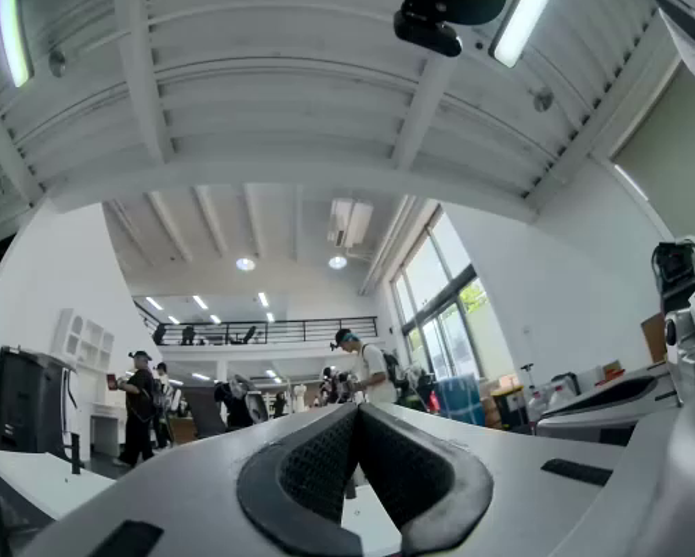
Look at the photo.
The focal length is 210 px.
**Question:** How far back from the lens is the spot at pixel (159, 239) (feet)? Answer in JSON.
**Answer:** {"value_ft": 17.5}

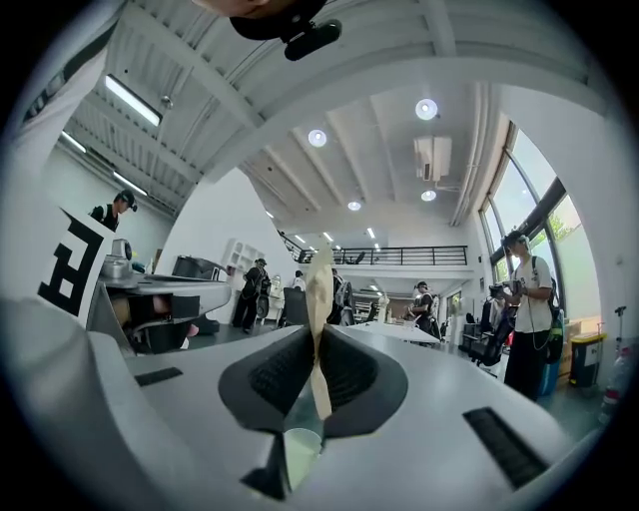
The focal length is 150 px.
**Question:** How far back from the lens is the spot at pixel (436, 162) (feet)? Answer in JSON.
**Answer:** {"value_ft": 10.7}

